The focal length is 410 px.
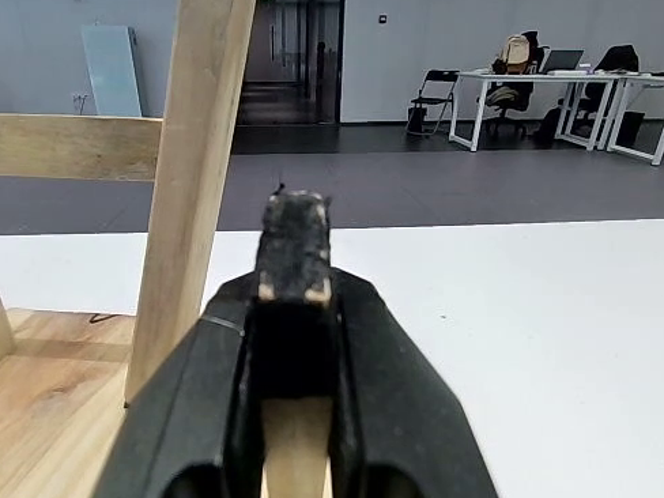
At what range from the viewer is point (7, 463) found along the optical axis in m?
0.14

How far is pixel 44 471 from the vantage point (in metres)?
0.14

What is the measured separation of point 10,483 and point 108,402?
42 mm

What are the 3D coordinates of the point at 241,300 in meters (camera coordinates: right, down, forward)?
(-0.017, 0.010, 0.077)

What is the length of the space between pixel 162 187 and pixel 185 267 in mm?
30

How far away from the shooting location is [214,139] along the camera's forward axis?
5.21 inches

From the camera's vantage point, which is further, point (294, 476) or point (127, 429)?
point (294, 476)

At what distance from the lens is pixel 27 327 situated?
220 millimetres

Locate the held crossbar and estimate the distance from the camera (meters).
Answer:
(298,227), 0.076 meters

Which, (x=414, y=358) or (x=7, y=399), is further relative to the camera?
(x=7, y=399)

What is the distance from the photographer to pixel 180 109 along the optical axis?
12.7cm

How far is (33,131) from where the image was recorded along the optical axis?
0.16m

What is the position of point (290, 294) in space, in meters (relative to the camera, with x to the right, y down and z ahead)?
(-0.007, 0.007, 0.064)

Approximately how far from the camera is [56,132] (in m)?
0.16

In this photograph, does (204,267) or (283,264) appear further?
(204,267)

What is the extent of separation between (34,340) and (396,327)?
21.9 cm

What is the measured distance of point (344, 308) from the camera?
77 millimetres
